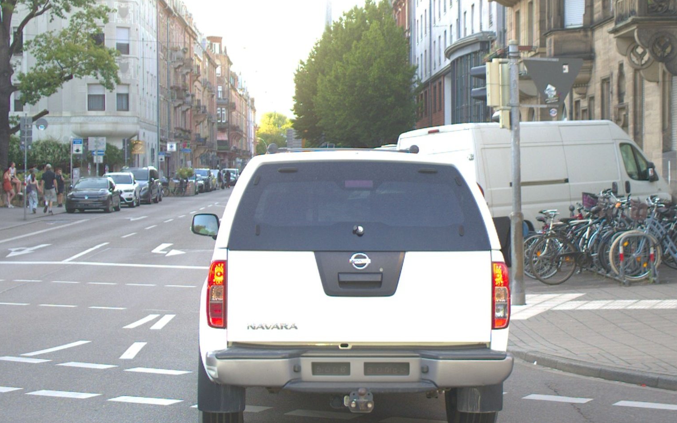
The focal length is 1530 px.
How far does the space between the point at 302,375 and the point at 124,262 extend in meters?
19.8

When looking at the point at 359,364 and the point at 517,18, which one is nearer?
the point at 359,364

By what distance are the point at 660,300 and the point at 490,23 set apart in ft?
185

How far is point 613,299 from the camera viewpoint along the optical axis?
1869 centimetres

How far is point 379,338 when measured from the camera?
8.29m

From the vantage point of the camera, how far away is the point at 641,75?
3978 cm

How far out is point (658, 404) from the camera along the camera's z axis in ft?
36.2

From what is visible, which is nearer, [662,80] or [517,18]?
[662,80]

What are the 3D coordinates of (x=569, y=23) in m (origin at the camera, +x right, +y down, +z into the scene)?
(6.79, -5.48, 44.98)

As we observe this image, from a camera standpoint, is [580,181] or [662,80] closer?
[580,181]

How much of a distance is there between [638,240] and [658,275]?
0.60 m

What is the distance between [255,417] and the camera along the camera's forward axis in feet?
29.4

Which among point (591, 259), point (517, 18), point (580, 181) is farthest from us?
point (517, 18)

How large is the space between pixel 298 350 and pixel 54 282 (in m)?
15.0

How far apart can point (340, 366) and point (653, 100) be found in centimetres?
3191

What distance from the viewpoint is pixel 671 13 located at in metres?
33.8

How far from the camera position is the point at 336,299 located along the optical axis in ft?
27.2

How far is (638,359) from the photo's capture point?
13250 mm

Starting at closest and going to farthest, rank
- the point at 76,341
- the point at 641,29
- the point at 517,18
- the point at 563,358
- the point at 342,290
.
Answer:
the point at 342,290 → the point at 563,358 → the point at 76,341 → the point at 641,29 → the point at 517,18

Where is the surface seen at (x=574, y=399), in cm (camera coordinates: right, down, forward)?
(171, 136, 1111)

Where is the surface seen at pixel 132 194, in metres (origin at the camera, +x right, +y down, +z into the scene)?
(-8.71, -0.74, 64.37)

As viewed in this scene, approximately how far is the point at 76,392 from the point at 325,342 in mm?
3618

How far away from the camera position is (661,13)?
33.9 metres
